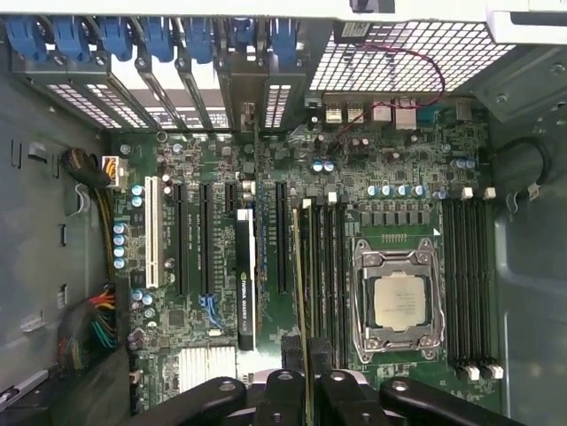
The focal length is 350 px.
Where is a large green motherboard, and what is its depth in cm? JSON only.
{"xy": [378, 181], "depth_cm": 29.9}
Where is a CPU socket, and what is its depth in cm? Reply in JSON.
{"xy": [396, 308], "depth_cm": 28.9}
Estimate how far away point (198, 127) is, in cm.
27.8
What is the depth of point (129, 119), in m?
0.25
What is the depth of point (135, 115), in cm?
24.7
